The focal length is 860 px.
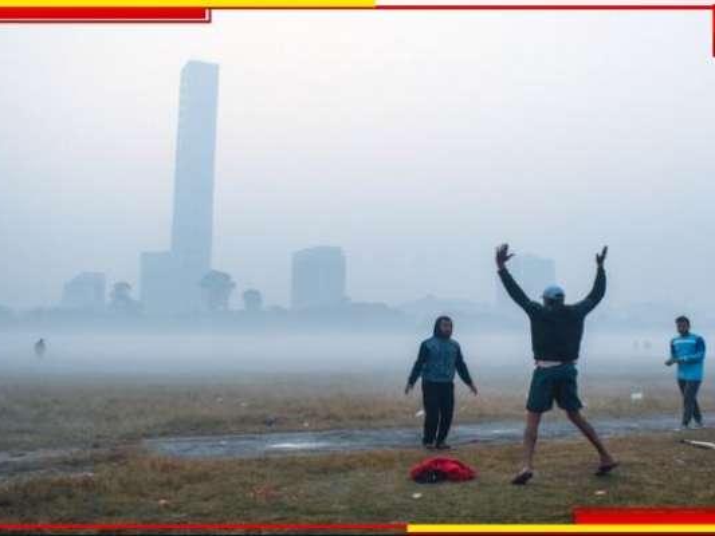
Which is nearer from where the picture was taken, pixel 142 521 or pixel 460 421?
pixel 142 521

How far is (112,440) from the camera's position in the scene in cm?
1375

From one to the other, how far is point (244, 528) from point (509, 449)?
211 inches

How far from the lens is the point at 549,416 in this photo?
1740 cm

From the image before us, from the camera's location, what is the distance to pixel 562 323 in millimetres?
8581

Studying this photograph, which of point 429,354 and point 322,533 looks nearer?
point 322,533

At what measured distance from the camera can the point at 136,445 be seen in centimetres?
1297

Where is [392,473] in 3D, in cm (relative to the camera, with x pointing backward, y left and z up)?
(-949, -39, -227)

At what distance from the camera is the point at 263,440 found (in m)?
13.4

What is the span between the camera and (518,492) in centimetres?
823

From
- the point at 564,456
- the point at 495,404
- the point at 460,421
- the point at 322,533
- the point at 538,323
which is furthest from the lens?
the point at 495,404

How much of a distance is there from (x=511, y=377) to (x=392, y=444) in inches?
1134

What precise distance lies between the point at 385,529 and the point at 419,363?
5419 millimetres

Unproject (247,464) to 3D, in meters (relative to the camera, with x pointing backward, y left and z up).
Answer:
(-10.28, 1.30, -2.33)

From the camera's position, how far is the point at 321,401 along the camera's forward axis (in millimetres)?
20660

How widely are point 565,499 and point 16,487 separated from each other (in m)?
5.34

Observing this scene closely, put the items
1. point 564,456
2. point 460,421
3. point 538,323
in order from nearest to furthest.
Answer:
point 538,323
point 564,456
point 460,421

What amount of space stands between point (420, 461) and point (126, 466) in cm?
347

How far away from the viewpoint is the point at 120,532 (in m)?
6.92

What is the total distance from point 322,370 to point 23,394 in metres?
27.2

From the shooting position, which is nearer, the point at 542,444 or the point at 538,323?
the point at 538,323

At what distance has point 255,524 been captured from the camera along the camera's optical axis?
281 inches

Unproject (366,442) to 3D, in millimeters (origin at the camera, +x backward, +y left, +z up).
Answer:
(-12864, -143, -2614)
